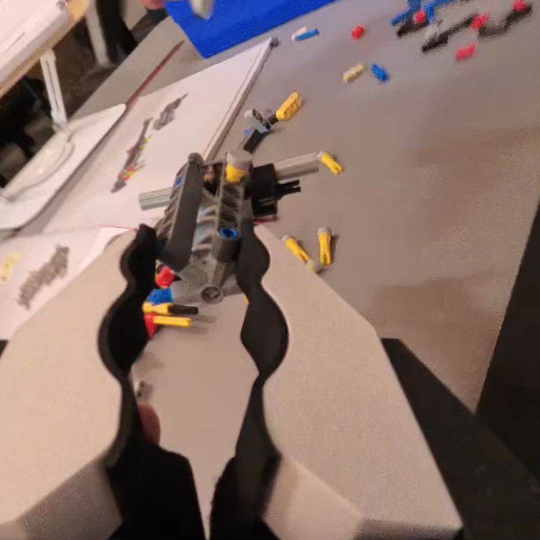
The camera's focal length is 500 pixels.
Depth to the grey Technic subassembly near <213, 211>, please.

About 0.152 m

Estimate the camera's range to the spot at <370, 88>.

About 0.367 m

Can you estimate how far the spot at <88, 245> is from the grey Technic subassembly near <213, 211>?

About 0.262 m

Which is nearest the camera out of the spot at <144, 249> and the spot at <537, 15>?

The spot at <144, 249>

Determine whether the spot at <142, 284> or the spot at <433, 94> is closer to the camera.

The spot at <142, 284>

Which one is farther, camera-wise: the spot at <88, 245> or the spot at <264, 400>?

The spot at <88, 245>

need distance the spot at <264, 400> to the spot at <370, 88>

About 0.328 m

